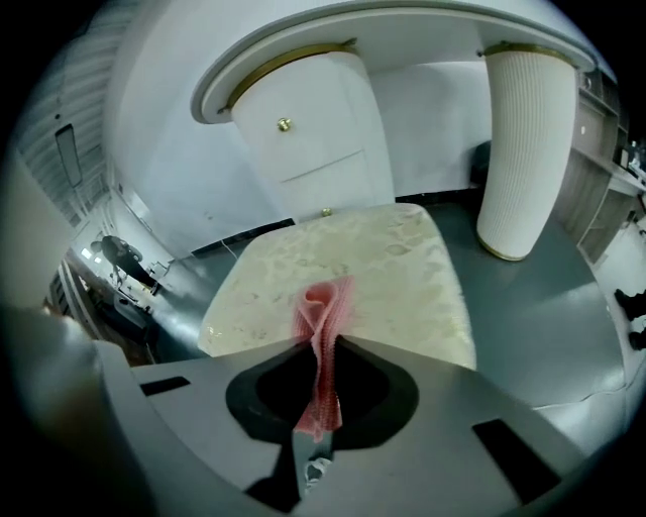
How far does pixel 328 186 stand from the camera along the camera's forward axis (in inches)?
13.16

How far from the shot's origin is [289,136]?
249 millimetres

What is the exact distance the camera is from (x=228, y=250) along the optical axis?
4.814 ft

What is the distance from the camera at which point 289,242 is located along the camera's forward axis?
0.231 m

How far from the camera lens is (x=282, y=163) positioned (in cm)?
30.1

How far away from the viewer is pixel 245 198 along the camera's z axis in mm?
1047

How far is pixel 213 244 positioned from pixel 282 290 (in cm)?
198.3

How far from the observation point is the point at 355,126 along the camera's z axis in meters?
0.258

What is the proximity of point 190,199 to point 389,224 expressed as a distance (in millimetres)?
1799

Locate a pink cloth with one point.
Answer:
(321, 347)

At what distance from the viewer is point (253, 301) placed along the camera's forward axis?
0.575 feet

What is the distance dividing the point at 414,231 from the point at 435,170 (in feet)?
2.603

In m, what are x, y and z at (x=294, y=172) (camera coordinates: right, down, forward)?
(-0.071, -0.196, 0.314)

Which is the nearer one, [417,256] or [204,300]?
[417,256]

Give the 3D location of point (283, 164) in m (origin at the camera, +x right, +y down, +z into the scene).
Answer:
(-0.095, -0.213, 0.303)

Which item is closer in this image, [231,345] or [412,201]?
[231,345]

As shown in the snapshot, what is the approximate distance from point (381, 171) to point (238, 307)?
44.1 centimetres

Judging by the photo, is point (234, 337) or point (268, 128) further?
point (268, 128)
